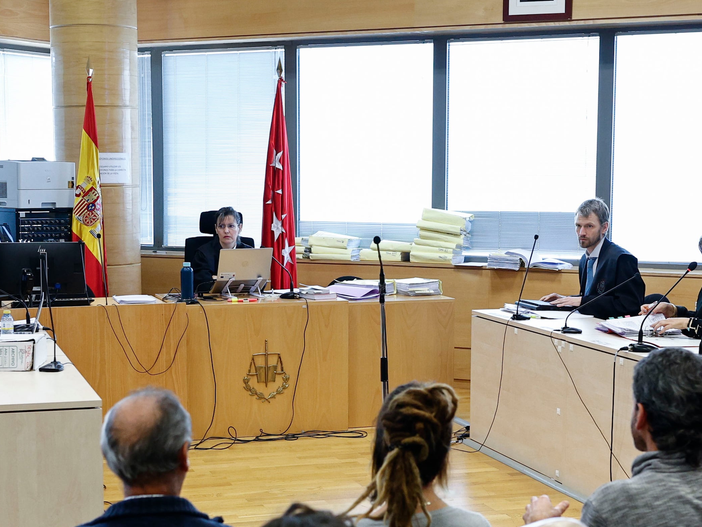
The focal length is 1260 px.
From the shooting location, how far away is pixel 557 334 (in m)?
6.08

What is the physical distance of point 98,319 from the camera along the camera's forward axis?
6869mm

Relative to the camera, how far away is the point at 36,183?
7851 mm

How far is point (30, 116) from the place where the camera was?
9342 millimetres

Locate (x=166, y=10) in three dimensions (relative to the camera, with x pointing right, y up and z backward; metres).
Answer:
(-1.32, 1.80, -9.21)

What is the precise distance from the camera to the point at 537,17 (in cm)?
832

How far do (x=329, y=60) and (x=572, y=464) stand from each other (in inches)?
166

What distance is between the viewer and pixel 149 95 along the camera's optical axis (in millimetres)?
9505

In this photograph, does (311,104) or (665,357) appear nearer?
(665,357)

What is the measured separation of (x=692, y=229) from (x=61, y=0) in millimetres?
4441

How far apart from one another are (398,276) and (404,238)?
0.65 m

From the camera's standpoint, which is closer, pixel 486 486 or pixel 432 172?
pixel 486 486

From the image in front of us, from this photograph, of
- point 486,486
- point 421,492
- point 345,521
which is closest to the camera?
point 345,521

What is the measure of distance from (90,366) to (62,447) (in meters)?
2.76

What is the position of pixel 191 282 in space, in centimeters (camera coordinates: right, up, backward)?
(-89, -11, -704)

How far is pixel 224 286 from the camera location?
289 inches

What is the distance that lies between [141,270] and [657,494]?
7.04 meters

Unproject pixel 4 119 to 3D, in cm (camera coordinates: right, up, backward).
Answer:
(-249, 102, -917)

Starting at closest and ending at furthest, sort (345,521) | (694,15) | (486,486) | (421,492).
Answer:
(345,521), (421,492), (486,486), (694,15)

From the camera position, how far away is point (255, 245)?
865cm

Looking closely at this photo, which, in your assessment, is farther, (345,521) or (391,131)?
(391,131)

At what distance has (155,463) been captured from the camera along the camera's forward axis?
261cm

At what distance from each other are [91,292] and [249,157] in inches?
78.3
